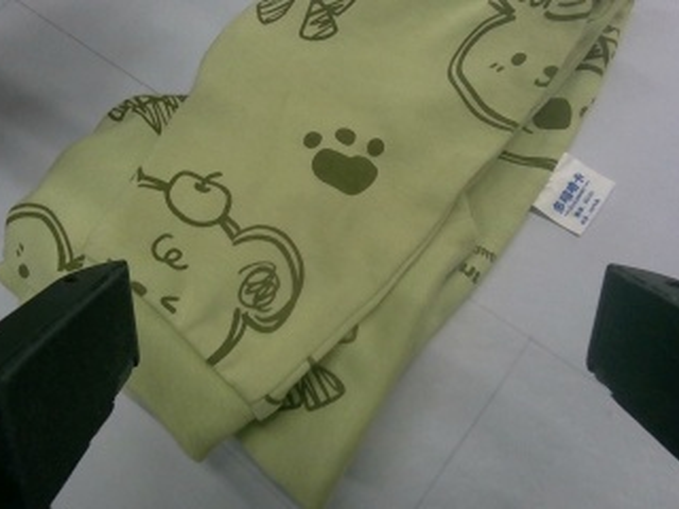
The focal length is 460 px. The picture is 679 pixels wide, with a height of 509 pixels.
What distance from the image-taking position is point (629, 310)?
83 mm

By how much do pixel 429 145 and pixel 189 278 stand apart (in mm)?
91

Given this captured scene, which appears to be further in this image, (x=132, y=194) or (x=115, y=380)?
(x=132, y=194)

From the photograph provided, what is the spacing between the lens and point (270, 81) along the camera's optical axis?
0.171 m

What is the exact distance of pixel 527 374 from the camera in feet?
0.510

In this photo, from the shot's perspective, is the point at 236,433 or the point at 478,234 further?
the point at 478,234

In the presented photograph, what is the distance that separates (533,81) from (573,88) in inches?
1.42

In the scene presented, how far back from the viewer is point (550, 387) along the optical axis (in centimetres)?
15.4

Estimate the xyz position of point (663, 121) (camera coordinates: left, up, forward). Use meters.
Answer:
(-0.123, 0.051, 0.181)

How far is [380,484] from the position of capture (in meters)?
0.148

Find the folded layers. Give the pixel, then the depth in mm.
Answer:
(315,181), 156 mm

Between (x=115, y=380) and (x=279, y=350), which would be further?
(x=279, y=350)

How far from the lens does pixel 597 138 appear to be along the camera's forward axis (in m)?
0.180

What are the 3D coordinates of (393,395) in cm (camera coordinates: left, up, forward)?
(-1.8, -4.8, 15.7)

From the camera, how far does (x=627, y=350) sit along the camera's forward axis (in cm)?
8.4

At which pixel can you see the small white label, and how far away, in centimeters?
(573, 194), 17.3 centimeters

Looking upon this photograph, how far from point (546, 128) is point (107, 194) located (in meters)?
0.161

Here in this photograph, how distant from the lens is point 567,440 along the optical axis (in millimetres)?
148

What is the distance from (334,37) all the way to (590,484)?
17.6 centimetres
